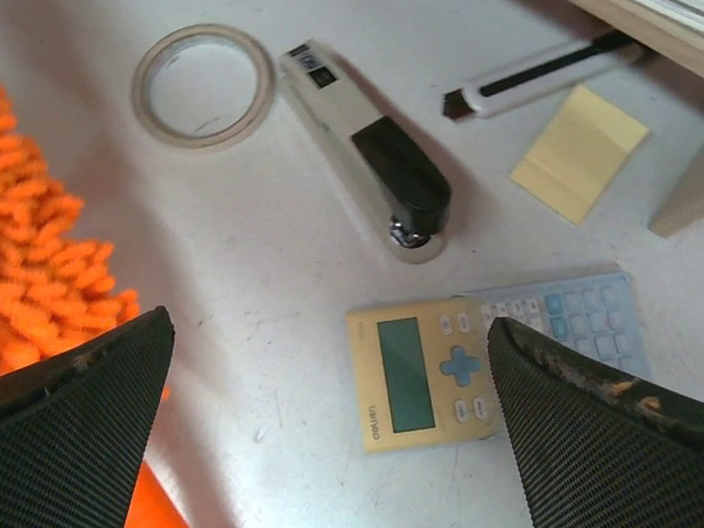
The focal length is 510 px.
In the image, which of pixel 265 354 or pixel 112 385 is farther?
pixel 265 354

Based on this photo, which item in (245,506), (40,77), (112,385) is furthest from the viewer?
(40,77)

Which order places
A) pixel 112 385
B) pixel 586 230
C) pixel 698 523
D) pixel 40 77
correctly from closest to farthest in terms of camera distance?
pixel 698 523 < pixel 112 385 < pixel 586 230 < pixel 40 77

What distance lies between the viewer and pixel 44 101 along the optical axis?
0.337m

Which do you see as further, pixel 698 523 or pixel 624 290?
pixel 624 290

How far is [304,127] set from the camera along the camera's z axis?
0.331 meters

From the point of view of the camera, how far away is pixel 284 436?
0.283 meters

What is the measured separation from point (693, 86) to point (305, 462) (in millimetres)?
343

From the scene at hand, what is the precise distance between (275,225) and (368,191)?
6.1 centimetres

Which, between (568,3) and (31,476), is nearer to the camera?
(31,476)

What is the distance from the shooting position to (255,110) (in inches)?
12.80

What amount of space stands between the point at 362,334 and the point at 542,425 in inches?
7.14

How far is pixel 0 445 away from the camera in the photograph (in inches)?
2.87

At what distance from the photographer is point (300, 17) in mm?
353

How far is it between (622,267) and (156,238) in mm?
285

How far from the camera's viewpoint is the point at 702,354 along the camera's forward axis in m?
0.294

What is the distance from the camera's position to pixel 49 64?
0.344 meters

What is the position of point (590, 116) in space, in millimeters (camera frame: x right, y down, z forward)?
(150, -93, 322)

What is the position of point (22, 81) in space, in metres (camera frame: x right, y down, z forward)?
(-0.229, -0.127, 0.341)

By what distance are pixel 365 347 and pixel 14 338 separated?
0.170 metres

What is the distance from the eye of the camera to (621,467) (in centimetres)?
7.9

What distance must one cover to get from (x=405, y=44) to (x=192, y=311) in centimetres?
22.7

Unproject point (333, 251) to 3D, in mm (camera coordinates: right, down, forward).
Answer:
(-12, -8, 310)
